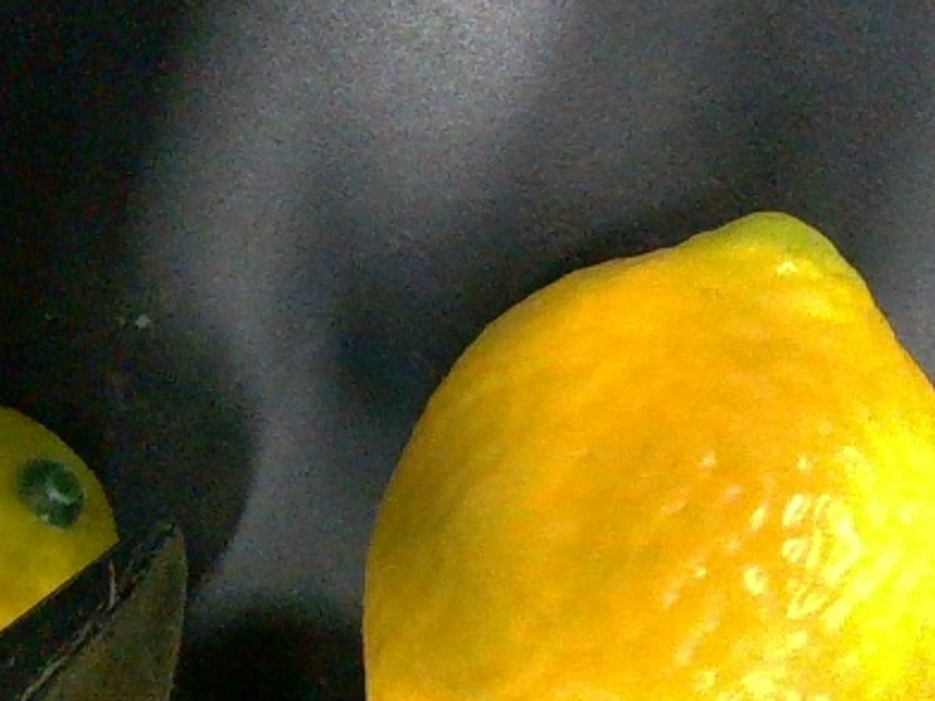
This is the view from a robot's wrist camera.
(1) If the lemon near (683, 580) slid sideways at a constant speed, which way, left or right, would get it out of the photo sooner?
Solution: right
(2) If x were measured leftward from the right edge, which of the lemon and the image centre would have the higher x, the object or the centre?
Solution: the centre
